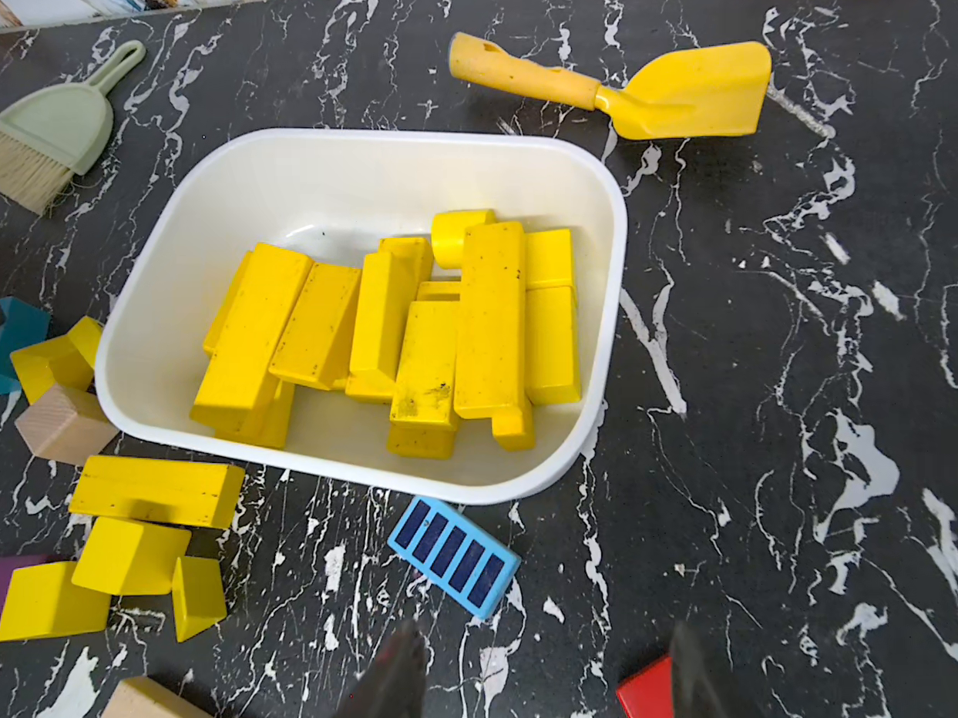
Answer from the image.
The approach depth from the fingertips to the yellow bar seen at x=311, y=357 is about 6.3 in.
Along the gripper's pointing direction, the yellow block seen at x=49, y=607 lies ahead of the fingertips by 4.1 in.
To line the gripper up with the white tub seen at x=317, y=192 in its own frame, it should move 5.6 in to the left and 1.2 in up.
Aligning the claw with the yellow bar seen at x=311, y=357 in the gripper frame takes 4.6 in to the left and 1.0 in down.
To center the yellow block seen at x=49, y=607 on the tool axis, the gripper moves 9.4 in to the left and 4.8 in down.
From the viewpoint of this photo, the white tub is 12.2 in away.
